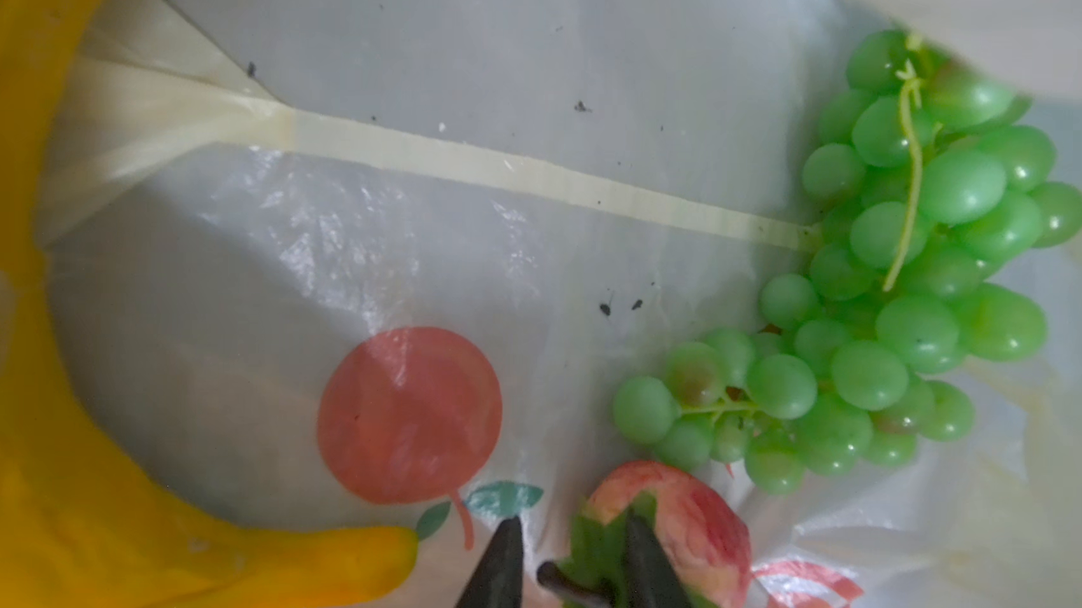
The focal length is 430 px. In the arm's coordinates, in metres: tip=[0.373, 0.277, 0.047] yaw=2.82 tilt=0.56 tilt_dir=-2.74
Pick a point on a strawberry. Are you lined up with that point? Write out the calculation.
Strawberry: pixel (698, 526)
Spot straight below the gripper: (515, 471)
Offset right in the picture ~ 0.043 m
Offset up in the picture ~ -0.011 m
Picture right, in the arm's axes = (cos(yaw), sin(yaw)) = (cos(2.82), sin(2.82)) = (-0.949, 0.316)
Picture up, in the arm's axes = (-sin(yaw), cos(yaw)) = (-0.316, -0.949)
Move = offset right * picture right + offset up * picture up = 0.043 * (-0.949, 0.316) + (-0.011) * (-0.316, -0.949) = (-0.037, 0.024) m
Target = tip + move = (0.373, 0.277) + (-0.037, 0.024) = (0.336, 0.301) m
Length of the move = sqrt((-0.037)**2 + 0.024**2) = 0.044 m
Lined up (within 0.02 m)? 0.044 >= 0.02, so no
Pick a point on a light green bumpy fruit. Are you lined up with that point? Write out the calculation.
Light green bumpy fruit: pixel (643, 405)
Spot straight below the gripper: (515, 471)
Offset right in the picture ~ 0.035 m
Offset up in the picture ~ 0.017 m
Picture right, in the arm's axes = (cos(yaw), sin(yaw)) = (cos(2.82), sin(2.82)) = (-0.949, 0.316)
Picture up, in the arm's axes = (-sin(yaw), cos(yaw)) = (-0.316, -0.949)
Move = offset right * picture right + offset up * picture up = 0.035 * (-0.949, 0.316) + 0.017 * (-0.316, -0.949) = (-0.039, -0.005) m
Target = tip + move = (0.373, 0.277) + (-0.039, -0.005) = (0.334, 0.272) m
Length of the move = sqrt((-0.039)**2 + (-0.005)**2) = 0.039 m
Lined up (within 0.02 m)? 0.039 >= 0.02, so no
